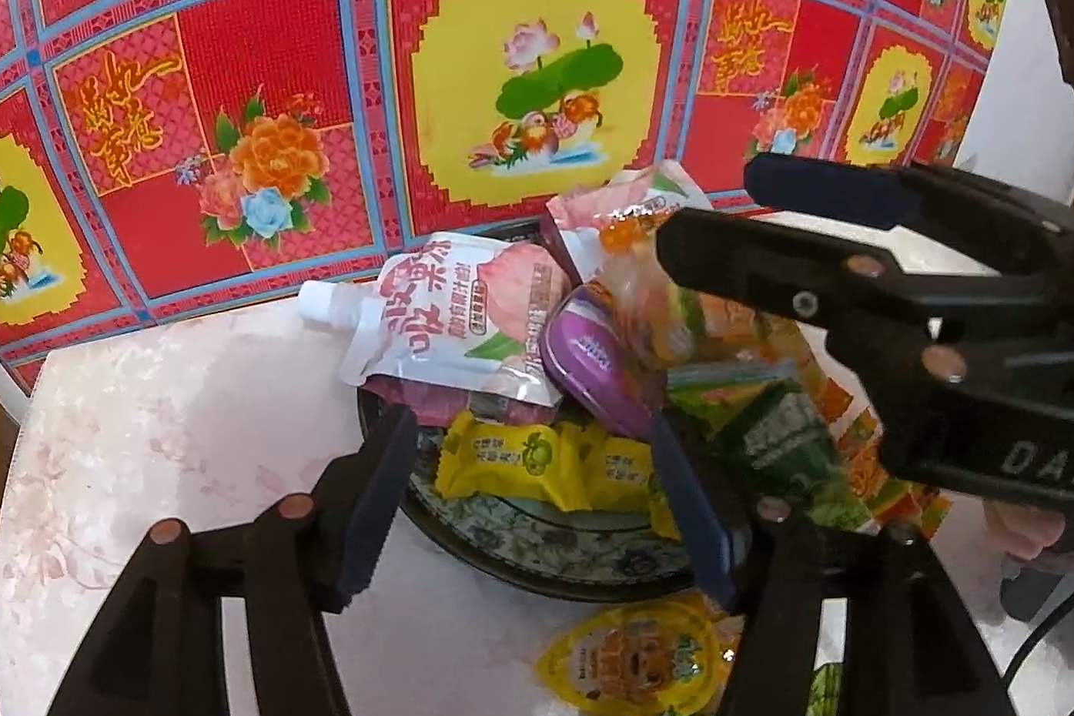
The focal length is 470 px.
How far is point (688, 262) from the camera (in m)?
0.098
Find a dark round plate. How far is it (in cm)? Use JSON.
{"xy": [570, 556], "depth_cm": 12.0}
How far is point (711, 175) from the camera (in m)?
0.258
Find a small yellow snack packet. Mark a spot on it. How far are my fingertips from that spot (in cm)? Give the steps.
Where the fingertips would meet: pixel (530, 412), depth: about 13.1 cm
Small yellow snack packet: pixel (522, 463), depth: about 13.0 cm
Ahead = object depth - fingertip depth = 13.0 - 13.1 = -0.1 cm
Right of the fingertips: about -0.2 cm
Down from the fingertips: about 1.5 cm
Total distance = sqrt(ahead^2 + right^2 + down^2) = sqrt((-0.1)^2 + (-0.2)^2 + 1.5^2) = 1.5 cm
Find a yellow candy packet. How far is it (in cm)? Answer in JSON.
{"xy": [637, 660], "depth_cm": 9.1}
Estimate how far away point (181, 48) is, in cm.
12.3
